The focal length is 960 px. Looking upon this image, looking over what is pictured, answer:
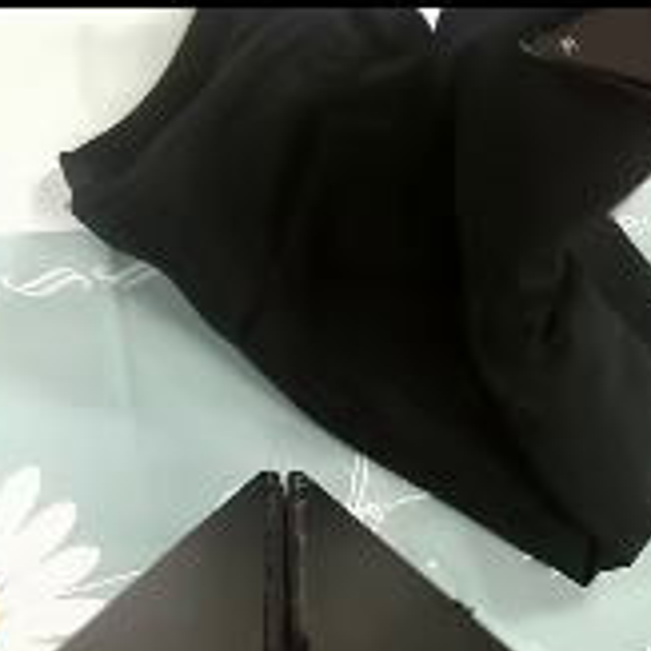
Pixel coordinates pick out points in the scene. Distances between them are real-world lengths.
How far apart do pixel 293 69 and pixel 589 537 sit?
261 millimetres

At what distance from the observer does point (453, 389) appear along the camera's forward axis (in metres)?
0.432

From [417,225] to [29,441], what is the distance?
18.3 centimetres

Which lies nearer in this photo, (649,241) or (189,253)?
(189,253)

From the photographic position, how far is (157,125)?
1.244ft

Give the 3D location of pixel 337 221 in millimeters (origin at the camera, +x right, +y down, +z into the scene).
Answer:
(5, -44, 406)

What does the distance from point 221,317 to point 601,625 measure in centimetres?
26.1

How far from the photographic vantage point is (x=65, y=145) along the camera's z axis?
363 mm

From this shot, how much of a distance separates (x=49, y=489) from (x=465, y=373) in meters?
0.189

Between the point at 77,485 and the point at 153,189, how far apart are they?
11.5cm

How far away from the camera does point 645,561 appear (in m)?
0.509

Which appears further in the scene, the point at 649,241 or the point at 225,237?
the point at 649,241

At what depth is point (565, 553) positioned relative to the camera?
1.522 feet

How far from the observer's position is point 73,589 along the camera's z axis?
348mm

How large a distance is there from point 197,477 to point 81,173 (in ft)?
0.413

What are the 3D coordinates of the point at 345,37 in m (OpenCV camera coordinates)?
(0.009, -0.125, 0.421)

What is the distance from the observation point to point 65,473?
13.83 inches

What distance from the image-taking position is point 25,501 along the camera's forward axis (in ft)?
1.124

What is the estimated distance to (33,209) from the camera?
355 mm

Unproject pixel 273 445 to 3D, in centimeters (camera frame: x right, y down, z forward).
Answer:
(-2.2, 5.0, 39.8)
